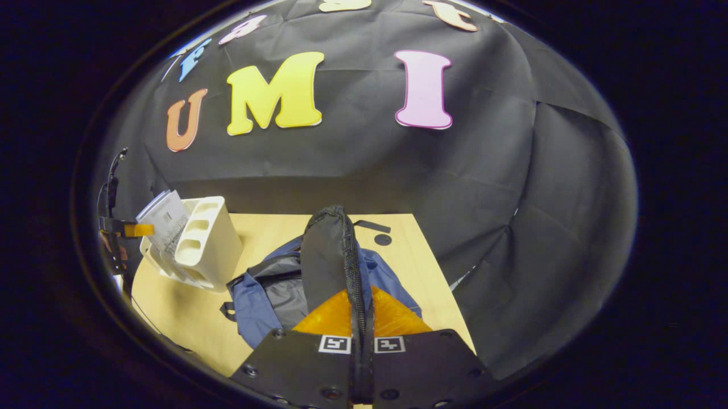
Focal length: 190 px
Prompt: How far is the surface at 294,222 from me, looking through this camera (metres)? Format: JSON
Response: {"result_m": 0.673}

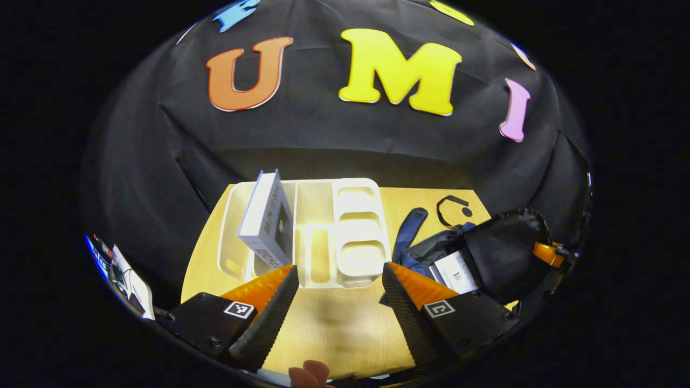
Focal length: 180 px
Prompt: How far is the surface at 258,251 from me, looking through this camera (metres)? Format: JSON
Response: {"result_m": 0.228}

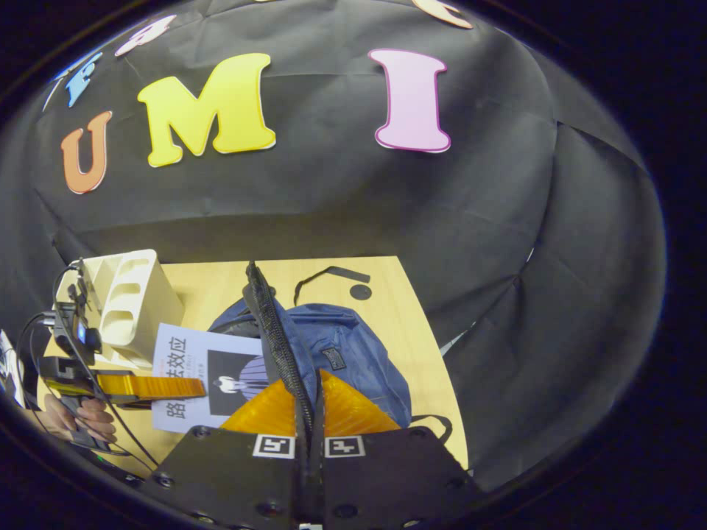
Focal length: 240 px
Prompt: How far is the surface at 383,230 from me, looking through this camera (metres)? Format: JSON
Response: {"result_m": 0.670}

